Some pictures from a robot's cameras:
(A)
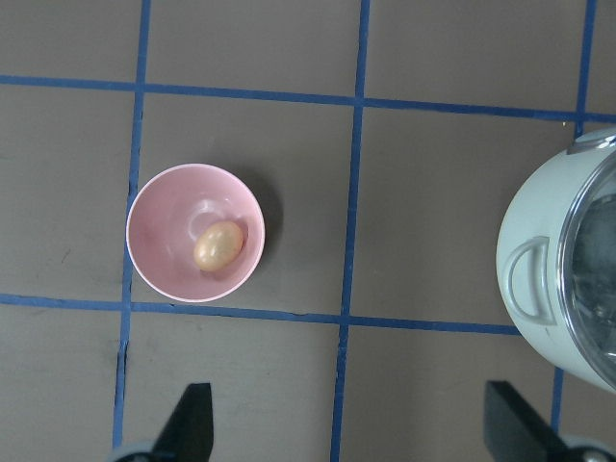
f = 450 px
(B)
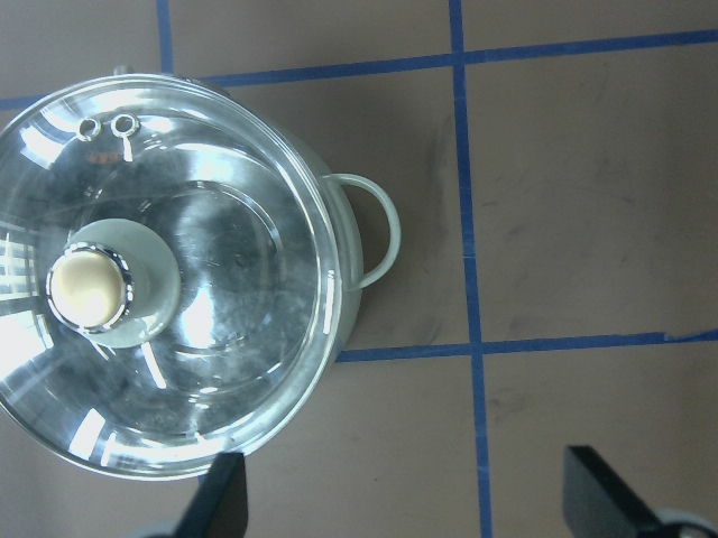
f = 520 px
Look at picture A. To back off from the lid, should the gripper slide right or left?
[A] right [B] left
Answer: B
